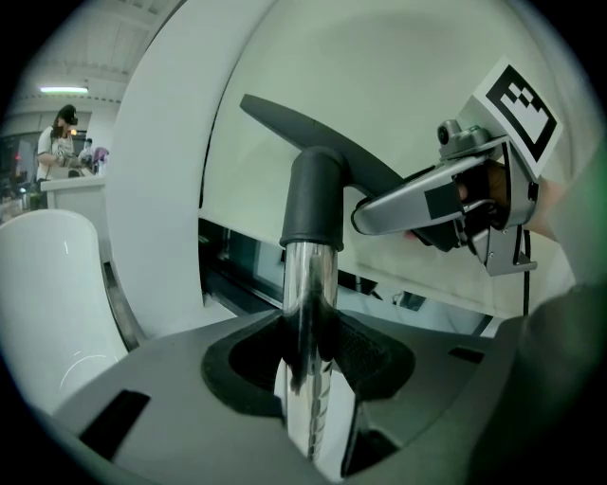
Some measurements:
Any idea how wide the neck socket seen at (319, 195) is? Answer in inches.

About 1.4 inches, judging by the image.

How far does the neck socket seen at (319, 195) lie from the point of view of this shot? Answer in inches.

The depth is 3.4 inches.

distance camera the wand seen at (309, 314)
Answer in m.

The depth is 0.079 metres.

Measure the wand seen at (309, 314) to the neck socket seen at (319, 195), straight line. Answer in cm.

Close to 7.2 centimetres.

